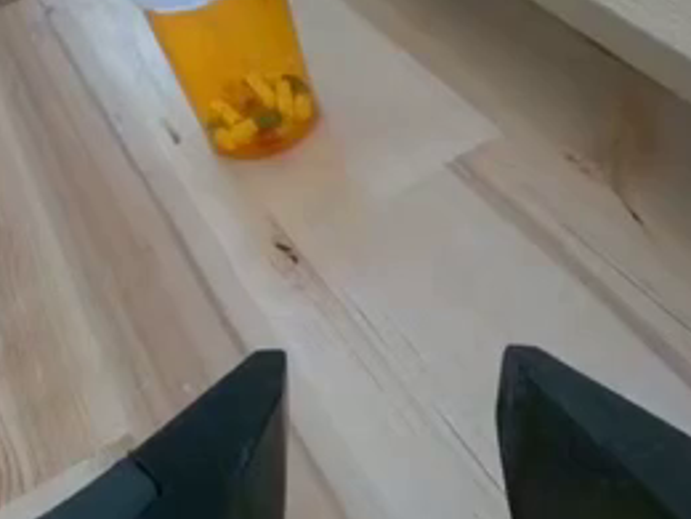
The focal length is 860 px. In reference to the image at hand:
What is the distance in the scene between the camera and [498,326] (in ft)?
0.695

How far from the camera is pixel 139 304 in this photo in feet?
0.803

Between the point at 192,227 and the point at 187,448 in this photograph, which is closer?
the point at 187,448

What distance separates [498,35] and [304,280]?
0.115 meters

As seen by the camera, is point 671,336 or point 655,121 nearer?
point 671,336

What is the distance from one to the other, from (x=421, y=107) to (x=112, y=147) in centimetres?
10.9

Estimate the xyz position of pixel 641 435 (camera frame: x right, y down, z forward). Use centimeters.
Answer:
(2.7, 1.6, 8.0)

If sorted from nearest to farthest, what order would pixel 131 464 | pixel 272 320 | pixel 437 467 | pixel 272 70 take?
pixel 131 464 < pixel 437 467 < pixel 272 320 < pixel 272 70

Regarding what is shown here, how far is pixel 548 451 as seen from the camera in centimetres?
8.7

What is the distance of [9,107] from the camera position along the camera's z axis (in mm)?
333

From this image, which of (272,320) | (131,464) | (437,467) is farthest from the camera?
(272,320)

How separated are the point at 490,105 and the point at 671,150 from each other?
0.056 metres

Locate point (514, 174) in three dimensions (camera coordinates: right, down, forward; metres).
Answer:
(0.047, -0.024, 0.244)

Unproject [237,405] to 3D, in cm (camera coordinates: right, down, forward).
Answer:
(-1.1, 1.5, 8.6)

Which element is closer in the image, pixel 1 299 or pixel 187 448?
pixel 187 448

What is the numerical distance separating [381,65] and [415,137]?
4.2cm

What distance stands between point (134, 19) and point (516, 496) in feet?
1.008

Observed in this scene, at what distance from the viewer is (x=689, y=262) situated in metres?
0.211

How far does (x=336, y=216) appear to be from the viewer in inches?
9.81

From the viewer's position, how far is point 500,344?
8.19 inches

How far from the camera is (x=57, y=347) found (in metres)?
0.241

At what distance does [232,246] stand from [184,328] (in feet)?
0.100

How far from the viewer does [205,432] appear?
0.079 m
